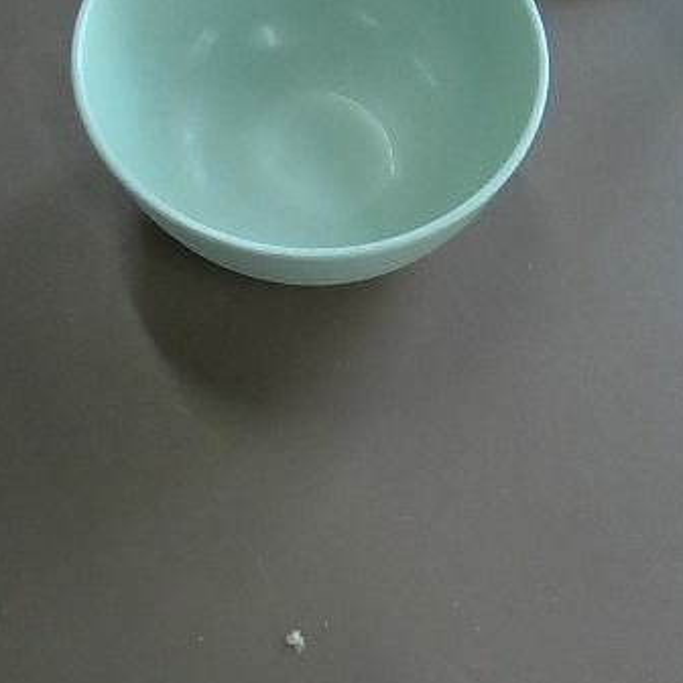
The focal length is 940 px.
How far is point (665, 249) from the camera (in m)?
0.31
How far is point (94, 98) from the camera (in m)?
0.26
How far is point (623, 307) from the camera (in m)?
0.31
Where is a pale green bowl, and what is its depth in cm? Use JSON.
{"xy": [312, 78], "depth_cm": 31.4}
